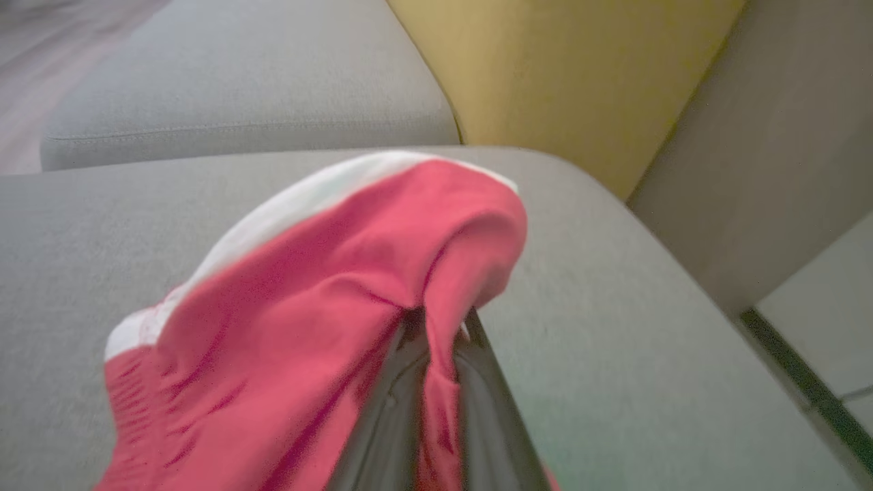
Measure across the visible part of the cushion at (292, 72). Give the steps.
Actual span ~ 52.4 cm
Opposite edges: (77, 87), (425, 64)
Span in the image = sqrt((425 - 77)**2 + (87 - 64)**2) = 349 px
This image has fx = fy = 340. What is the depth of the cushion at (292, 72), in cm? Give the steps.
Depth = focal length * actual span / span in the image = 340 * 52.4 / 349 = 51.0 cm
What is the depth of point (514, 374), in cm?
18.9
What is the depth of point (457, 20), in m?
0.494
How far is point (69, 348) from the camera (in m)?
0.164
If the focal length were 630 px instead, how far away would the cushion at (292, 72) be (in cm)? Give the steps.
Depth = focal length * actual span / span in the image = 630 * 52.4 / 349 = 94.6 cm
